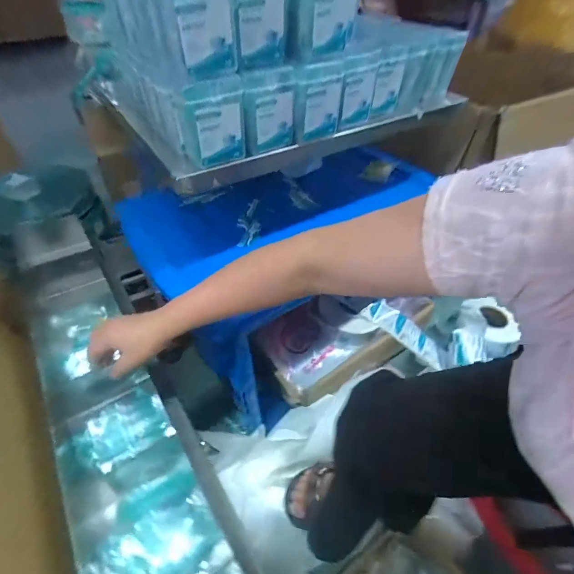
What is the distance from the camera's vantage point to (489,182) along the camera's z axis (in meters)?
0.22

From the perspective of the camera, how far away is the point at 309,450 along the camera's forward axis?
73.4 centimetres

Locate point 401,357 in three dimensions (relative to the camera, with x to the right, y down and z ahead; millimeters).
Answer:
(325, 200, 975)

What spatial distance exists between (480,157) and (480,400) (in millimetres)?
735

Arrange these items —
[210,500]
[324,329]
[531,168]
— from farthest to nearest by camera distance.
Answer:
[324,329]
[210,500]
[531,168]

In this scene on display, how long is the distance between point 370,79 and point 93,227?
1030mm

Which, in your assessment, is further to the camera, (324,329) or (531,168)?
(324,329)

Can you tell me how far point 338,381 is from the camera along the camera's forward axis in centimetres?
79.6

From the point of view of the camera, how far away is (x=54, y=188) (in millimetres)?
1240

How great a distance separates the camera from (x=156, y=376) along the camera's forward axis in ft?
2.84

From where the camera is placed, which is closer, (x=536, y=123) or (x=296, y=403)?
(x=296, y=403)

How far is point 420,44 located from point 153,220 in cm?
58.9

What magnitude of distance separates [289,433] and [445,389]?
16.19 inches

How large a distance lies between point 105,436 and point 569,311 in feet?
1.72

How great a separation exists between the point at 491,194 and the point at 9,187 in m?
1.33

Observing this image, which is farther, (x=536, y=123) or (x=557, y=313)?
(x=536, y=123)

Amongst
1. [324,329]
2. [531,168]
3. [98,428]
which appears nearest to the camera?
[531,168]

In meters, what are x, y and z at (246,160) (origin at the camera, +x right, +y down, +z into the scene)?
(-0.059, -0.182, 0.496)

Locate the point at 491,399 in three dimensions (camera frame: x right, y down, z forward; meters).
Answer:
(0.245, 0.134, 0.413)

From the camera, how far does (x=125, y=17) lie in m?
0.49

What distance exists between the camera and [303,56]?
1.496 feet

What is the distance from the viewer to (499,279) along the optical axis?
0.22 metres

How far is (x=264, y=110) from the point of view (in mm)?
463
